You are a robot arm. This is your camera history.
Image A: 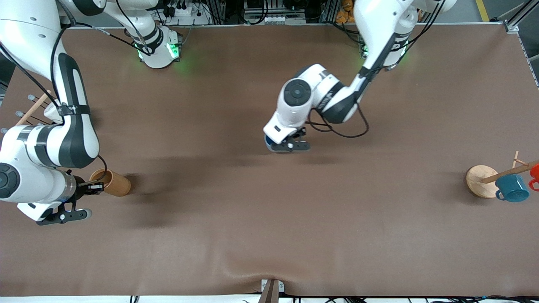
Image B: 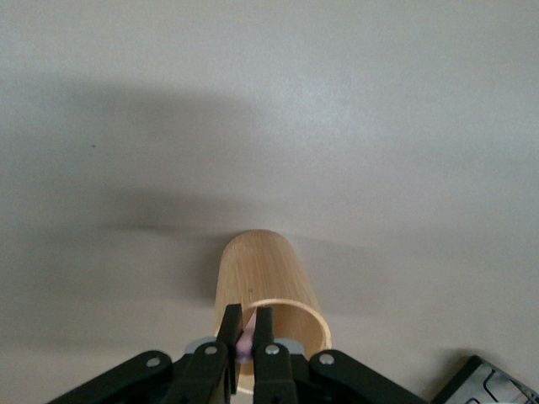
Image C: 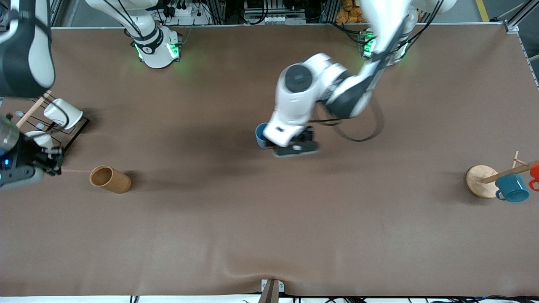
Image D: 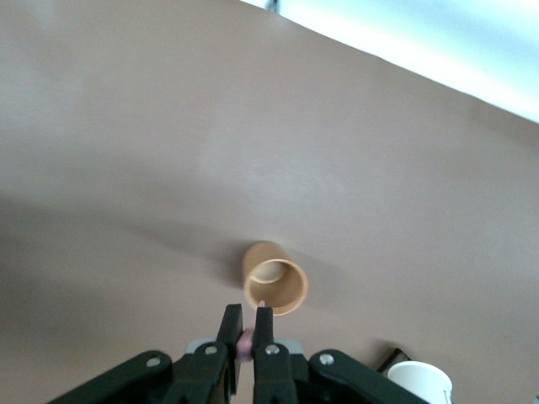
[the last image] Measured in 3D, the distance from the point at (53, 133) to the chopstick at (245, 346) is 51.6 cm.
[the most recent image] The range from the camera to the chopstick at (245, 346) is 13.1 cm.
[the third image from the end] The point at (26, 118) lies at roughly 27.4 cm from the camera.
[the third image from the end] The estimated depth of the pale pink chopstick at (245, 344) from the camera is 13.5 cm.
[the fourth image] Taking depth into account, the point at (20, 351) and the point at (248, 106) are 53.9 cm apart.
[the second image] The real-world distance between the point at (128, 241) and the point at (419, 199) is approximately 29.1 cm.
